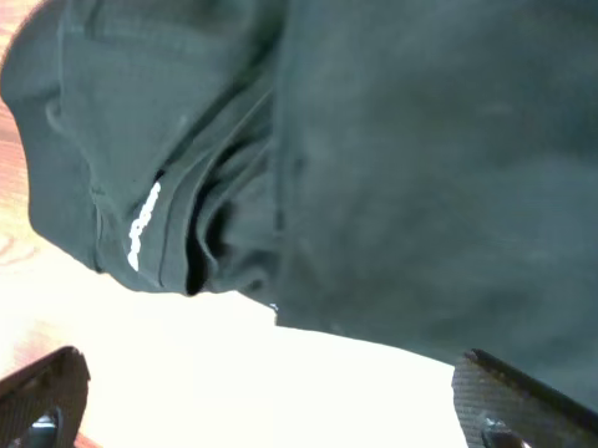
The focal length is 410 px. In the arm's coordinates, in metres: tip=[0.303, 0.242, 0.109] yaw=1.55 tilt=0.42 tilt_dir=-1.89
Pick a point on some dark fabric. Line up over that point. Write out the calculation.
Dark fabric: at (376, 232)
Where the gripper would land: (353, 246)
Error right in the picture ≈ 0.009 m
Error up in the picture ≈ 0.008 m
Picture right, in the arm's axes = (cos(yaw), sin(yaw)) = (cos(1.55), sin(1.55)) = (0.021, 1.000)
Picture up, in the arm's axes = (-sin(yaw), cos(yaw)) = (-1.000, 0.021)
Move = error right × picture right + error up × picture up = 0.009 × (0.021, 1.000) + 0.008 × (-1.000, 0.021) = (-0.008, 0.009) m
Goal = tip + move = (0.303, 0.242) + (-0.008, 0.009) = (0.295, 0.251) m
Distance to move = √((-0.008)² + 0.009²) = 0.012 m
Lined up before the move (within 0.02 m)? 0.012 < 0.02, so yes
